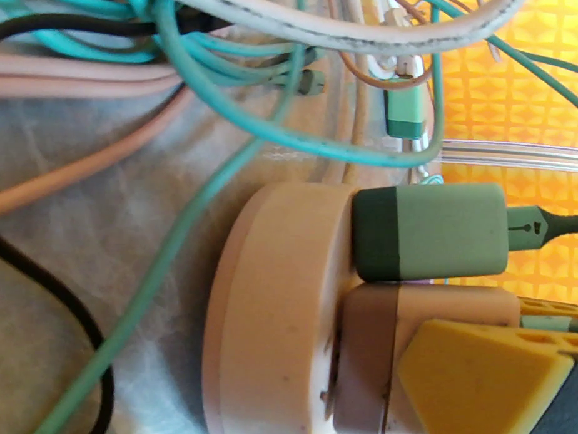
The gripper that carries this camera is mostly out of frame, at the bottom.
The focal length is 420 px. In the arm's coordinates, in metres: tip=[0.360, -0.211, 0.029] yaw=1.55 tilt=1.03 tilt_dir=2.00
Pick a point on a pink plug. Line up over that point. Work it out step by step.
Pink plug: at (373, 367)
Spot straight below the gripper: (212, 432)
Offset right in the picture: about 0.025 m
Offset up in the picture: about 0.014 m
Picture right, in the arm's axes = (cos(yaw), sin(yaw)) = (cos(1.55), sin(1.55)) = (0.021, 1.000)
Picture up, in the arm's axes = (-sin(yaw), cos(yaw)) = (-1.000, 0.021)
Move = offset right * picture right + offset up * picture up = 0.025 * (0.021, 1.000) + 0.014 * (-1.000, 0.021) = (-0.013, 0.025) m
Goal = tip + move = (0.360, -0.211) + (-0.013, 0.025) = (0.347, -0.186) m
Distance to move = sqrt((-0.013)^2 + 0.025^2) = 0.028 m
Lined up to begin with (within 0.02 m)? 0.028 >= 0.02, so no
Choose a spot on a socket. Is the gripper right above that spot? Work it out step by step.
Socket: at (273, 329)
Spot straight below the gripper: (212, 432)
Offset right in the picture: about 0.008 m
Offset up in the picture: about 0.025 m
Picture right, in the arm's axes = (cos(yaw), sin(yaw)) = (cos(1.55), sin(1.55)) = (0.021, 1.000)
Picture up, in the arm's axes = (-sin(yaw), cos(yaw)) = (-1.000, 0.021)
Move = offset right * picture right + offset up * picture up = 0.008 * (0.021, 1.000) + 0.025 * (-1.000, 0.021) = (-0.025, 0.009) m
Goal = tip + move = (0.360, -0.211) + (-0.025, 0.009) = (0.335, -0.202) m
Distance to move = sqrt((-0.025)^2 + 0.009^2) = 0.027 m
Lined up (within 0.02 m)? 0.027 >= 0.02, so no
